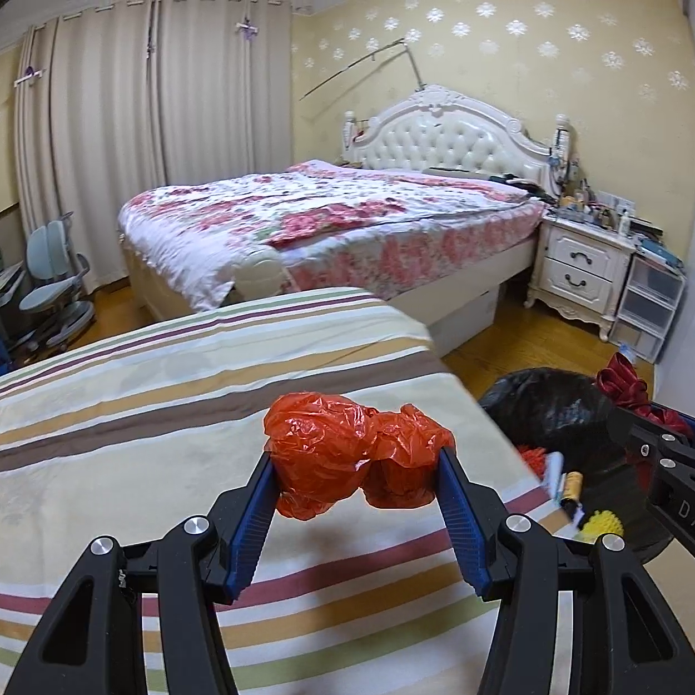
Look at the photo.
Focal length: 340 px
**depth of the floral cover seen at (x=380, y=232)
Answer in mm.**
772mm

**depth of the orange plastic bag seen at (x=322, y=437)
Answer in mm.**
103mm

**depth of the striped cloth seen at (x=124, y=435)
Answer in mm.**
213mm

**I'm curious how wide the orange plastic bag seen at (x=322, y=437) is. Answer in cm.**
3.0cm

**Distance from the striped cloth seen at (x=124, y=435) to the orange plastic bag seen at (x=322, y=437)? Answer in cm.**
20.0cm

